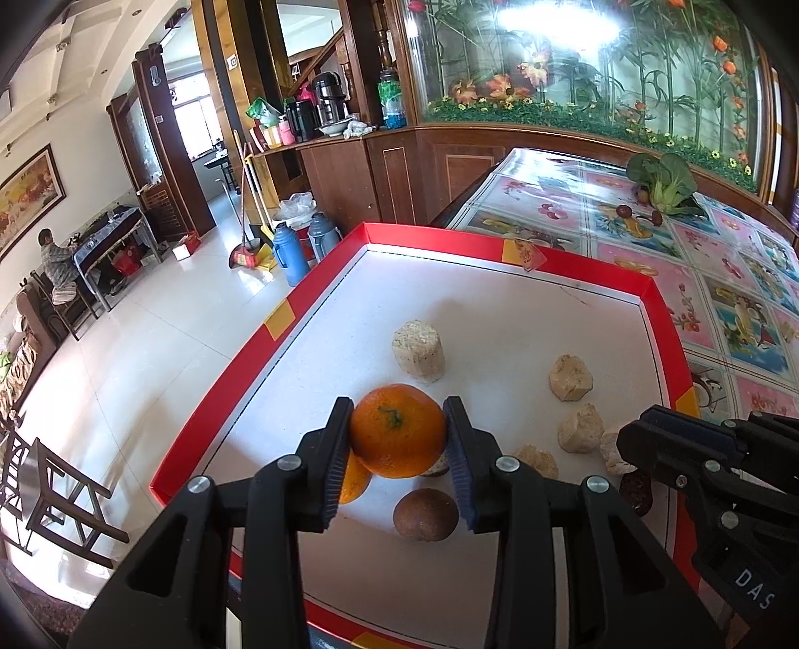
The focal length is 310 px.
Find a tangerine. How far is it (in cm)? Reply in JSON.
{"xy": [398, 427], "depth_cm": 9.6}
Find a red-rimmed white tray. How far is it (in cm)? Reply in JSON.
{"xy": [375, 586], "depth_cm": 9.5}
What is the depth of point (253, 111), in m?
1.265
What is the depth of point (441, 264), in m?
0.247
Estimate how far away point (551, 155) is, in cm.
52.2
